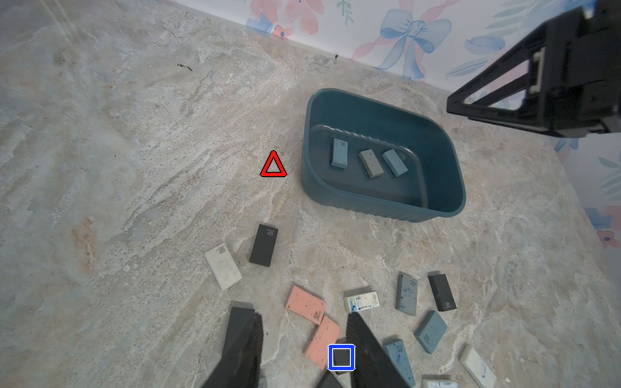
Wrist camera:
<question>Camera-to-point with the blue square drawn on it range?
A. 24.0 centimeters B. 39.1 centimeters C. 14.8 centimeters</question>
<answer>A. 24.0 centimeters</answer>
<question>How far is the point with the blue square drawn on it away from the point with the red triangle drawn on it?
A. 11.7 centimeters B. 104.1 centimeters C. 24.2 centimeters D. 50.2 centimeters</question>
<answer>C. 24.2 centimeters</answer>
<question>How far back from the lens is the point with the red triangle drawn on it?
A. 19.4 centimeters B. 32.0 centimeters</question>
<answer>B. 32.0 centimeters</answer>
